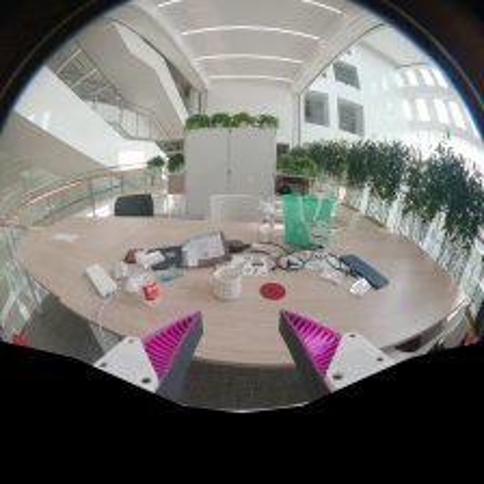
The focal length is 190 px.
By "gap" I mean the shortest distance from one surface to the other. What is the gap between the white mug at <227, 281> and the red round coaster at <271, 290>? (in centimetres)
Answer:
~6.7 cm
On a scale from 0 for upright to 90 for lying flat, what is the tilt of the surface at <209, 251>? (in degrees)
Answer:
~75 deg
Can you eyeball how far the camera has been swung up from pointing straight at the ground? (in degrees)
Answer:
~66 deg
